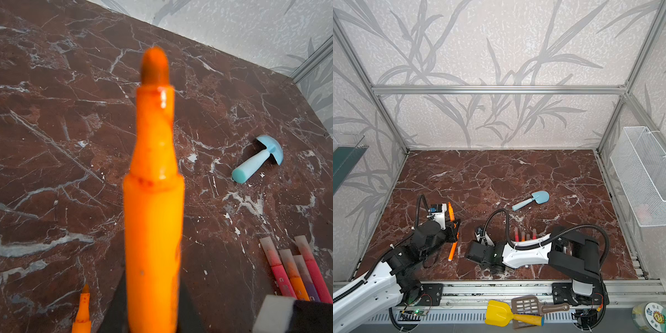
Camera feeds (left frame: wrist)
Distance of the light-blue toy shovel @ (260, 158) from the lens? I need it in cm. 35.8
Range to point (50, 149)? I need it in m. 0.218
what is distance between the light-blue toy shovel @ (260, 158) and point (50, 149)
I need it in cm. 34.3
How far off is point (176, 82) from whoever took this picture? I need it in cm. 40.2
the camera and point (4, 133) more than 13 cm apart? Yes.
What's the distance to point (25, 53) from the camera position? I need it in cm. 26.7
